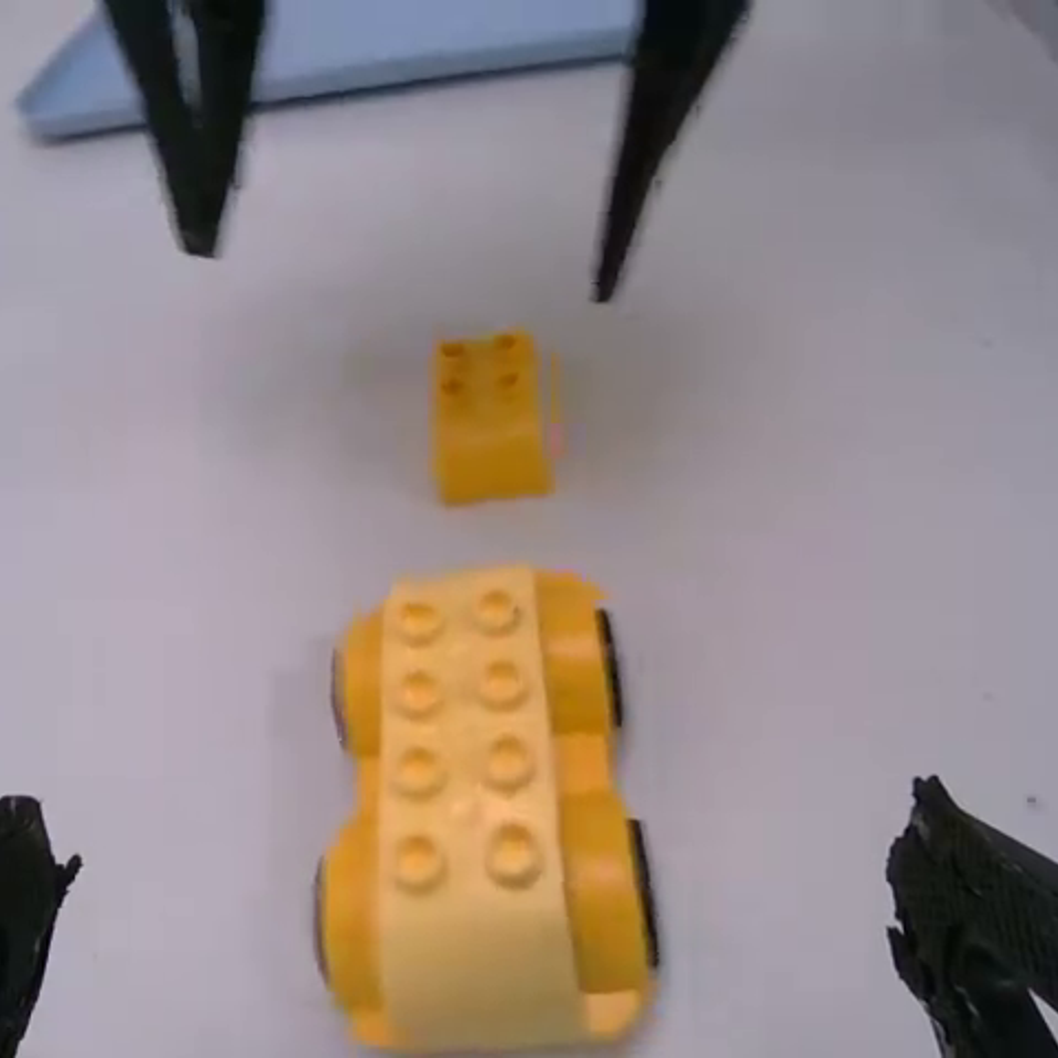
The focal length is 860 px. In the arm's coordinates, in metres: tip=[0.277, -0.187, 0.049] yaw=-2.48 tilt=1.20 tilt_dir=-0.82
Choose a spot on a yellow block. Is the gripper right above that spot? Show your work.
Yellow block: at (492, 417)
Going straight down, the gripper lands at: (553, 988)
Gap right in the picture ≈ -0.007 m
Gap up in the picture ≈ 0.146 m
Picture right, in the arm's axes = (cos(yaw), sin(yaw)) = (cos(-2.48), sin(-2.48)) = (-0.789, -0.614)
Picture up, in the arm's axes = (-sin(yaw), cos(yaw)) = (0.614, -0.789)
Move = gap right × picture right + gap up × picture up = -0.007 × (-0.789, -0.614) + 0.146 × (0.614, -0.789) = (0.095, -0.111) m
Target = tip + move = (0.277, -0.187) + (0.095, -0.111) = (0.372, -0.298) m
Length of the move = √(0.095² + (-0.111)²) = 0.146 m
Lined up (within 0.02 m)? 0.146 ≥ 0.02, so no
